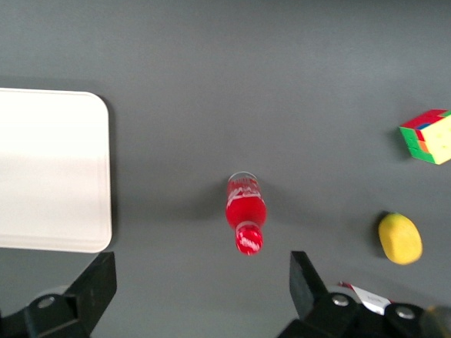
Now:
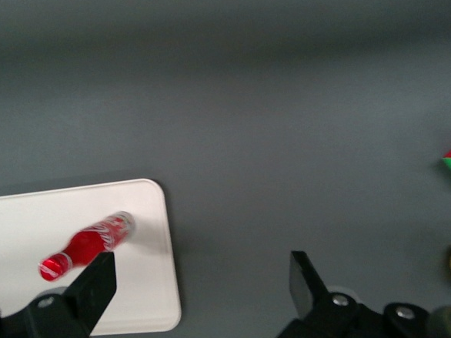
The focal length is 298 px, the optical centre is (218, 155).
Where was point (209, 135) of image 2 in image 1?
[169, 57]
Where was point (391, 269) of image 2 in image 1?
[324, 225]
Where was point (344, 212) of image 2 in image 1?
[293, 164]
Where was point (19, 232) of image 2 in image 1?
out of view
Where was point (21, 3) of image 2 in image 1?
out of view
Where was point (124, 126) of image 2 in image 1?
[72, 29]
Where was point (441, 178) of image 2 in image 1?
[392, 146]
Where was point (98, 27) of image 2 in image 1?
out of view
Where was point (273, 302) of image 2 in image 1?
[207, 241]
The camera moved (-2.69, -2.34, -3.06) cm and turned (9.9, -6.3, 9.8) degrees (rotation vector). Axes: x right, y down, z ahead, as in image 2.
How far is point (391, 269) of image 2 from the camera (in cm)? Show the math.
Same point in image 1: (324, 225)
Lens distortion: small
Without the rotation = (324, 225) rotated by (-9.9, 6.3, -9.8) degrees = (386, 263)
Parallax in y = 263 - 269 = -6 px, too small to triangulate
Depth by eye: about 47.3 cm
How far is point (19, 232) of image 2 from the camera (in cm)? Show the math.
Same point in image 1: out of view, so can't triangulate
Depth by eye: about 54.5 cm
